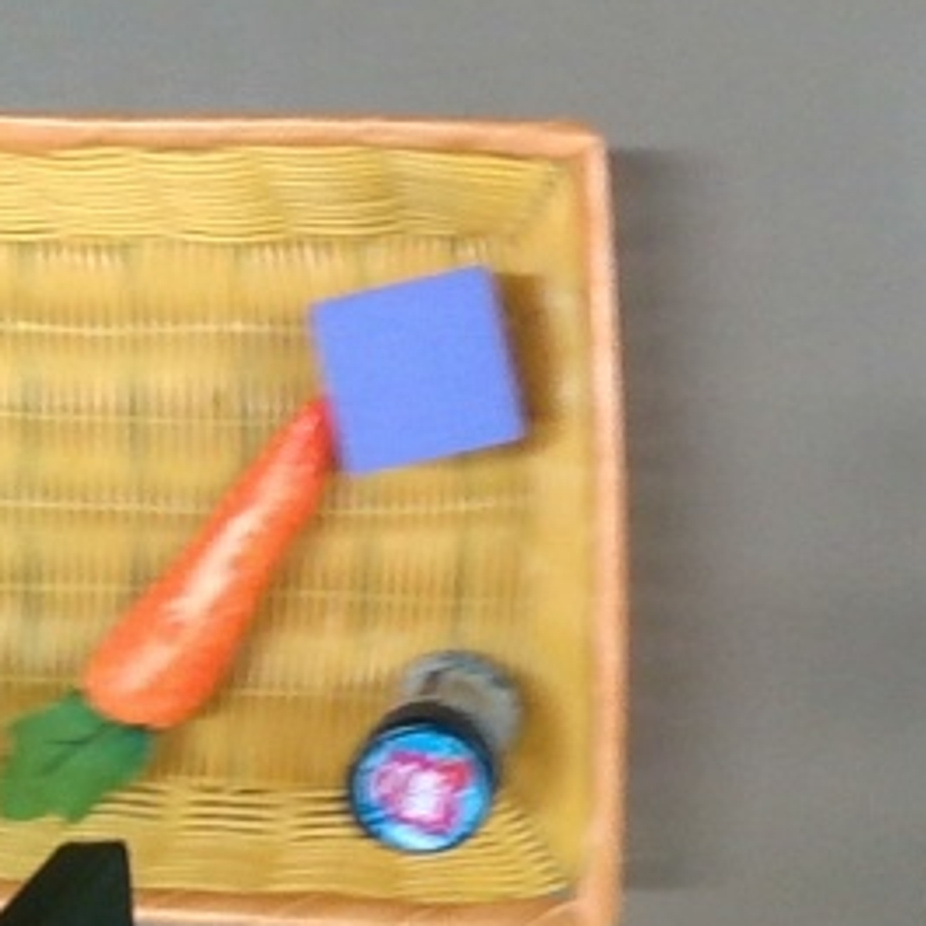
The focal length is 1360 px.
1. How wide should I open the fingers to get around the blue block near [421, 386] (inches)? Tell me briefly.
I'd estimate 2.4 inches.
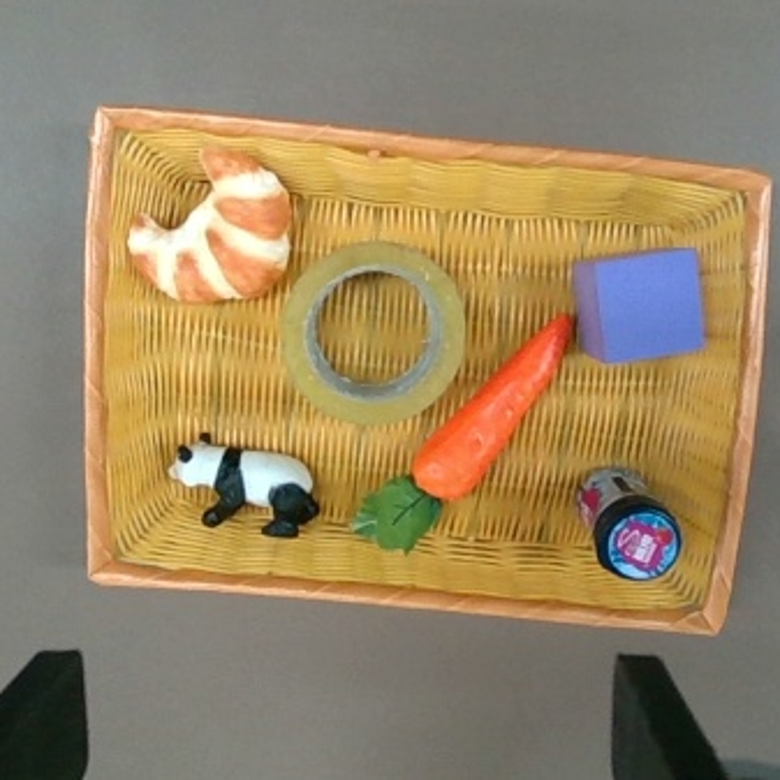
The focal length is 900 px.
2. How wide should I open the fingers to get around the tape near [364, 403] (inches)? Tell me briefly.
I'd estimate 4.3 inches.
